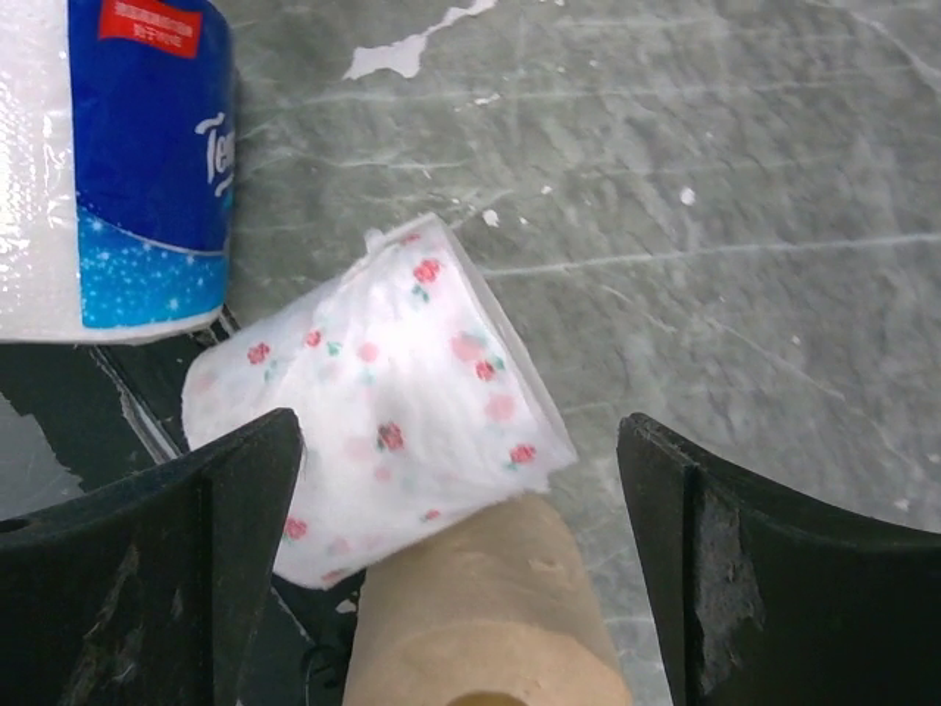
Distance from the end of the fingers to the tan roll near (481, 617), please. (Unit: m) 0.105 m
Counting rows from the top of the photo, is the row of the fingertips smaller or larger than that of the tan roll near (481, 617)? smaller
